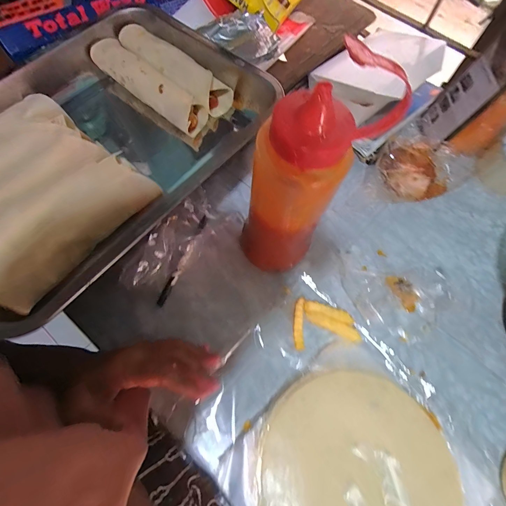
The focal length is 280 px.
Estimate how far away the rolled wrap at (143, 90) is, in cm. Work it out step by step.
Edge pixels: (93, 43), (202, 126)
Actual size ≈ 15.9 cm
Size in the image = √((202 - 93)² + (126 - 43)²) = 137 px
Distance from the camera = focal length × actual size / size in the image = 280 × 15.9 / 137 = 32.5 cm
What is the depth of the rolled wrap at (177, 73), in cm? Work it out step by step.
Edge pixels: (124, 26), (230, 108)
Actual size ≈ 15.8 cm
Size in the image = √((230 - 124)² + (108 - 26)²) = 134 px
Distance from the camera = focal length × actual size / size in the image = 280 × 15.8 / 134 = 33.0 cm
